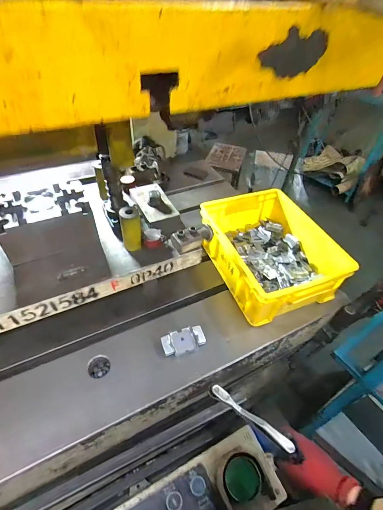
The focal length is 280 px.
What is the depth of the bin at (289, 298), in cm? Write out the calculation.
Edge pixels: (243, 194), (308, 305)
Real size parallel to the image plane ≈ 33.9 cm
Size in pixels = √((308 − 243)² + (305 − 194)²) = 129 px
Distance from the camera = focal length × real size ÷ size in pixels = 280 × 33.9 ÷ 129 = 73.6 cm
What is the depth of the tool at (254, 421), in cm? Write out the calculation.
Edge pixels: (211, 386), (295, 452)
Real size parallel to the image plane ≈ 19.6 cm
Size in pixels = √((295 − 211)² + (452 − 386)²) = 107 px
Distance from the camera = focal length × real size ÷ size in pixels = 280 × 19.6 ÷ 107 = 51.3 cm
